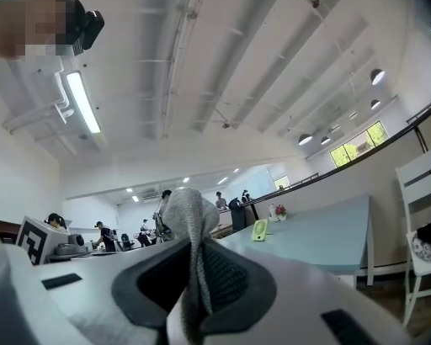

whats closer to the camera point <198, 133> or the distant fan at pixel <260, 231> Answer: the distant fan at pixel <260, 231>
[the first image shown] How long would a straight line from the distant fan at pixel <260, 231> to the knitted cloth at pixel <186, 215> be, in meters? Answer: 0.93 m
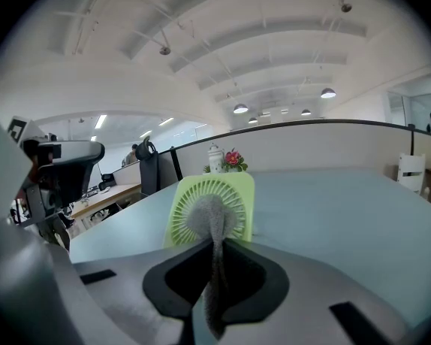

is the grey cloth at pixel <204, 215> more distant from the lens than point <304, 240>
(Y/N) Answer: N
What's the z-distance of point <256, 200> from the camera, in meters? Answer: 0.32 m
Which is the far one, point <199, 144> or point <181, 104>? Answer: point <181, 104>
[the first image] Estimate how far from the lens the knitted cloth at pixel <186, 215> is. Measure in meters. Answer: 0.11 m
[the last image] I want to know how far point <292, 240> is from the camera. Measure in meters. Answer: 0.15 m
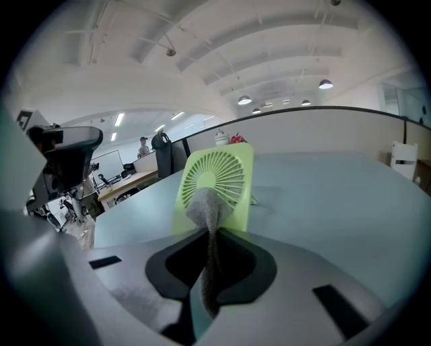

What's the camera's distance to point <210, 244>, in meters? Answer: 0.09 m
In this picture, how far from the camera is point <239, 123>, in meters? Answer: 0.60 m
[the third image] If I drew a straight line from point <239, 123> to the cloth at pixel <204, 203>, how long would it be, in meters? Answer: 0.63 m
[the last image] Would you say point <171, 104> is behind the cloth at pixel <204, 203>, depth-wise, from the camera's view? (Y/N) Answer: Y
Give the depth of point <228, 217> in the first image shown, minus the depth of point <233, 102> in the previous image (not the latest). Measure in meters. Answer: -2.98 m
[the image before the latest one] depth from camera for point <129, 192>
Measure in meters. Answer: 1.02 m
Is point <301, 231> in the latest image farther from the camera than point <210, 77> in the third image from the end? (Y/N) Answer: N
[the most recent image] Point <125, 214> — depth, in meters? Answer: 0.28 m
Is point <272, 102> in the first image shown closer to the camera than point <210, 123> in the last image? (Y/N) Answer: Y
